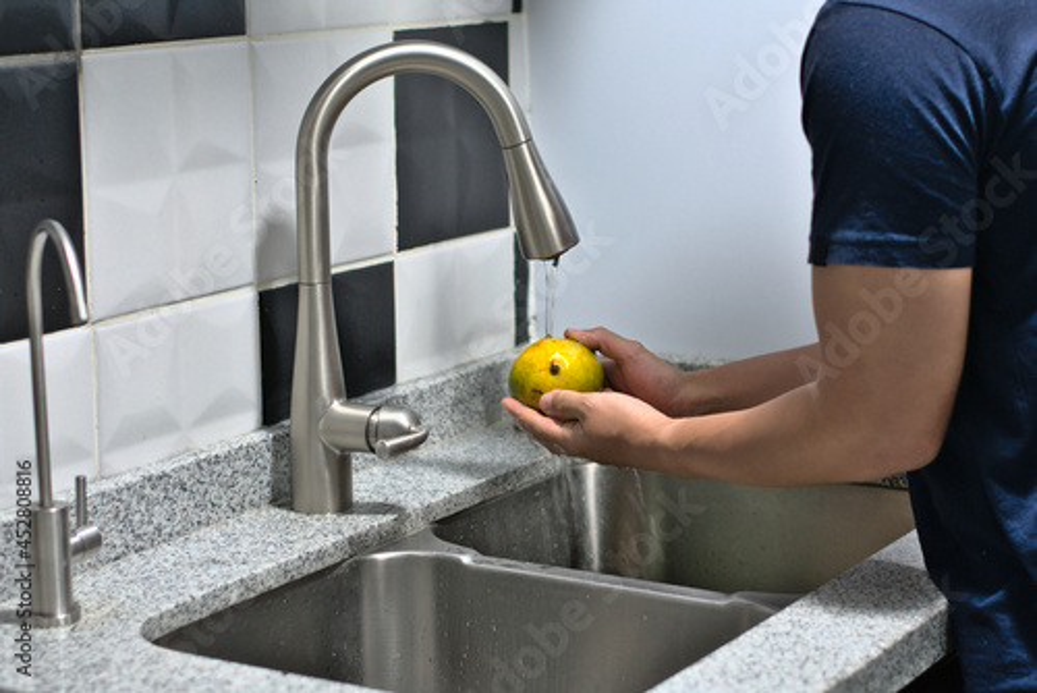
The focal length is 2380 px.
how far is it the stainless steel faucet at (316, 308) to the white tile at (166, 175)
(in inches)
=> 6.5 in
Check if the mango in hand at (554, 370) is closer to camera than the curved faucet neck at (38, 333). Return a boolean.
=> false
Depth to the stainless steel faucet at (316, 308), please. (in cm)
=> 195.5 cm
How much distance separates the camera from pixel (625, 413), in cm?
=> 187.9 cm
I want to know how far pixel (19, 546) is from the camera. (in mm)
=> 1768 mm
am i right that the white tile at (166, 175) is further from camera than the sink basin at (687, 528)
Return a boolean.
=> false
